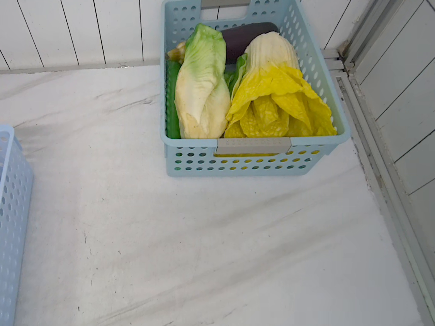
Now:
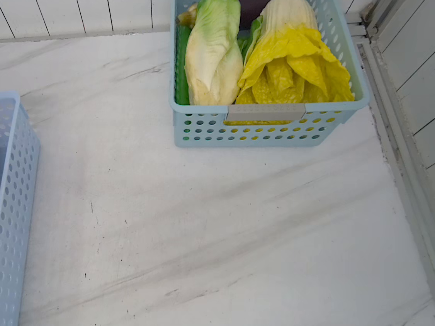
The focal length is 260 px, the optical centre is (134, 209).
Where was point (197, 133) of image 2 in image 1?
[189, 164]
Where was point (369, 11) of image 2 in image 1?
[345, 47]
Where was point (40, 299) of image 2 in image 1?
out of view
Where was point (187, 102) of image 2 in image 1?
[178, 134]
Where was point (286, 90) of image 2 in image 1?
[272, 123]
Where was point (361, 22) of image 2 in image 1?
[338, 57]
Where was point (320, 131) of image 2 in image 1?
[306, 161]
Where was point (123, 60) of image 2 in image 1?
[115, 92]
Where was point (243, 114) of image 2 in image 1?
[232, 148]
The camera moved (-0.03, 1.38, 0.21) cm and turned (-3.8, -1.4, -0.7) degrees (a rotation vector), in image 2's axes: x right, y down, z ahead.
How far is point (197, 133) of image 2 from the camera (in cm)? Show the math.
Match in image 1: (189, 164)
Lens distortion: small, but non-square pixels can throw off triangulation
Depth ≈ 33.5 cm
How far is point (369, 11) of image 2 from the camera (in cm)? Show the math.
Match in image 1: (345, 47)
Lens distortion: small, but non-square pixels can throw off triangulation
Depth ≈ 43.9 cm
